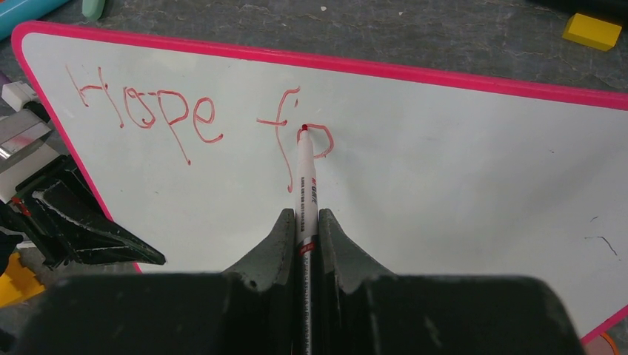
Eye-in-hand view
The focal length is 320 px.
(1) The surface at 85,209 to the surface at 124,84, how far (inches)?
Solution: 6.0 in
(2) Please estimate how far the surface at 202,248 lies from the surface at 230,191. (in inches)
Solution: 3.6 in
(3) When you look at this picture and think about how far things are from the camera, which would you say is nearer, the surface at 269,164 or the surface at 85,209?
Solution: the surface at 269,164
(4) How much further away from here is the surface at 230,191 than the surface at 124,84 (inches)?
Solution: 1.5 in
